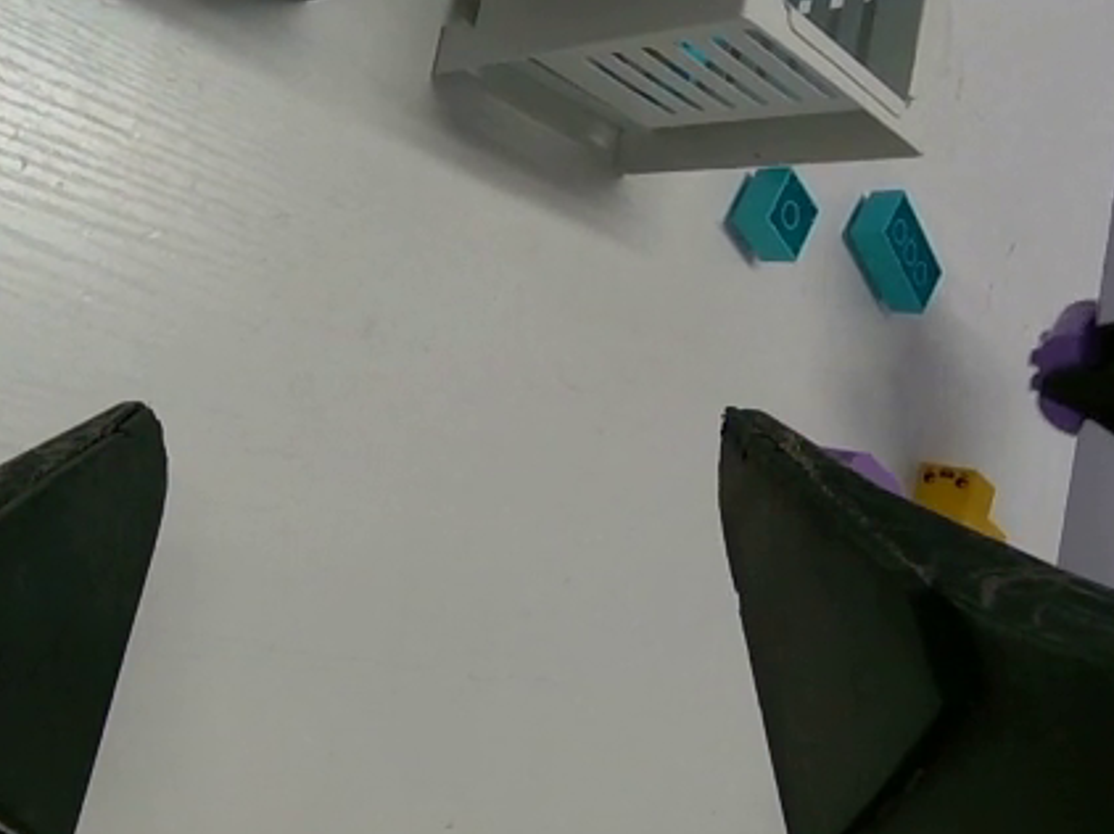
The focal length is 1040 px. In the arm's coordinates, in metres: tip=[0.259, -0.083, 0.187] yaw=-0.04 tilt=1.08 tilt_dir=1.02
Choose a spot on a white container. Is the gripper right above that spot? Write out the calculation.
White container: at (732, 14)
Spot straight below the gripper: (14, 370)
Offset right in the picture ≈ 0.138 m
Offset up in the picture ≈ 0.095 m
Picture right, in the arm's axes = (cos(yaw), sin(yaw)) = (cos(-0.04), sin(-0.04)) = (0.999, -0.040)
Picture up, in the arm's axes = (-sin(yaw), cos(yaw)) = (0.040, 0.999)
Move = offset right × picture right + offset up × picture up = 0.138 × (0.999, -0.040) + 0.095 × (0.040, 0.999) = (0.142, 0.089) m
Target = tip + move = (0.259, -0.083) + (0.142, 0.089) = (0.401, 0.006) m
Distance to move = √(0.142² + 0.089²) = 0.168 m
Lined up (within 0.02 m)? 0.168 ≥ 0.02, so no
